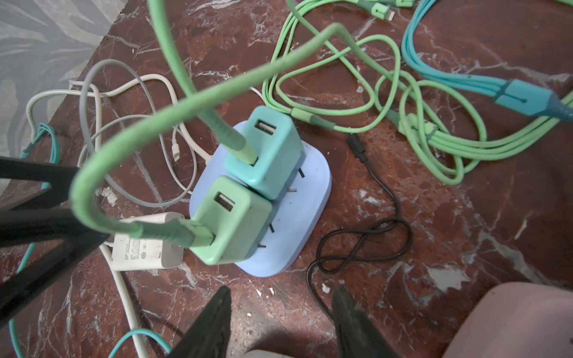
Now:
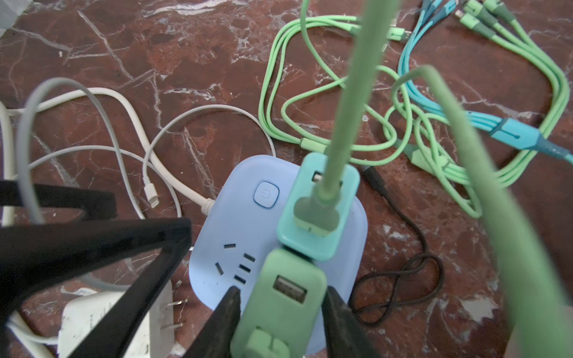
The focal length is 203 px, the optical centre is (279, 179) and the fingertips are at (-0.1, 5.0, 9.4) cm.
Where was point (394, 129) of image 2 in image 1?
[376, 95]
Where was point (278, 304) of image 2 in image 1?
[215, 210]
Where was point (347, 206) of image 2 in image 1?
[274, 145]
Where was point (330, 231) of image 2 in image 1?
[254, 161]
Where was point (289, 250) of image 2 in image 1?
[231, 177]
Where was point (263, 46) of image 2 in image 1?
[276, 29]
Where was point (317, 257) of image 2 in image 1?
[247, 182]
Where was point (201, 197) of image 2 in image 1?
[208, 155]
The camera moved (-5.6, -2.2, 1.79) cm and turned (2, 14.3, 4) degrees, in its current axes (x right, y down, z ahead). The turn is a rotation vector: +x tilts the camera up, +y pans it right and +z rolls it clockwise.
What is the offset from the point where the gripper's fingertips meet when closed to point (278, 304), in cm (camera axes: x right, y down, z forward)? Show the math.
Match in image 1: (215, 210)
Lens distortion: small
With the camera's turn undone = (215, 210) rotated by (-2, -14.3, -4) degrees = (156, 228)
Parallax in x = 156 - 278 = -122 px
Pixels from centre = 156 - 279 = -123 px
Depth = (focal length · move right - pixels from centre · move ahead) / parallax = (203 · (-5.6) - (-123) · 1.79) / (-122) = (-1136.8 - (-220.17)) / (-122) = -916.63 / (-122) = 7.5 cm
Right of the camera ≈ 0.0 cm
Down from the camera ≈ 4.3 cm
From the fingertips = (right, down, depth) - fingertips = (0.0, 4.3, 7.5) - (-0.1, 5.0, 9.4) = (0.1, -0.7, -1.9) cm
Would the fingertips close on that exact spot? maybe
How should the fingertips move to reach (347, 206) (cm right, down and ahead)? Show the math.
Match in image 1: (274, 145)
Lens distortion: small
With the camera's turn undone = (274, 145) rotated by (-2, -14.3, -4) degrees = (220, 153)
Parallax in x = 220 - 347 = -127 px
Pixels from centre = 220 - 279 = -59 px
Depth = (focal length · move right - pixels from centre · move ahead) / parallax = (203 · (-5.6) - (-59) · 1.79) / (-127) = (-1136.8 - (-105.61)) / (-127) = -1031.19 / (-127) = 8.1 cm
Right of the camera = (x - centre x) · depth / focal length = (347 - 279) · 8.1 / 203 = 2.7 cm
Down from the camera = (y - centre y) · depth / focal length = (206 - 179) · 8.1 / 203 = 1.1 cm
From the fingertips = (right, down, depth) - fingertips = (2.7, 1.1, 8.1) - (-0.1, 5.0, 9.4) = (2.8, -3.9, -1.3) cm
Would the fingertips close on that exact spot? no
